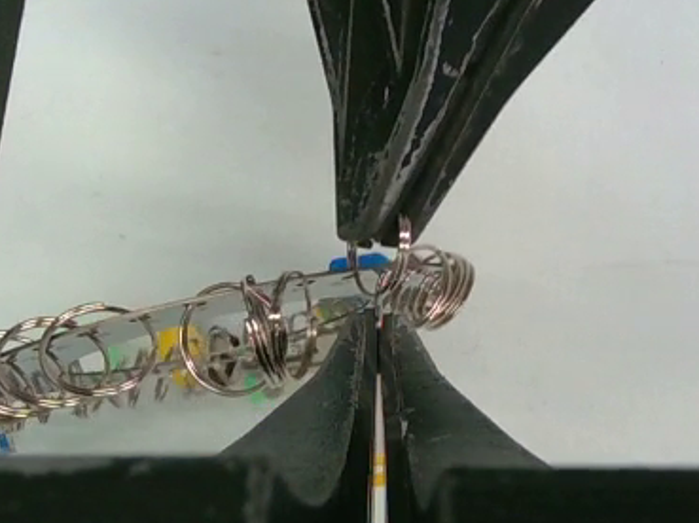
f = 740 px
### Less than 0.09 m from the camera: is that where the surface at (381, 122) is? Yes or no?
No.

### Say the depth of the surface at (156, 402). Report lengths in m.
That's 0.341 m.

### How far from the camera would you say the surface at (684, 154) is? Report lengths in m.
It's about 0.564 m away.

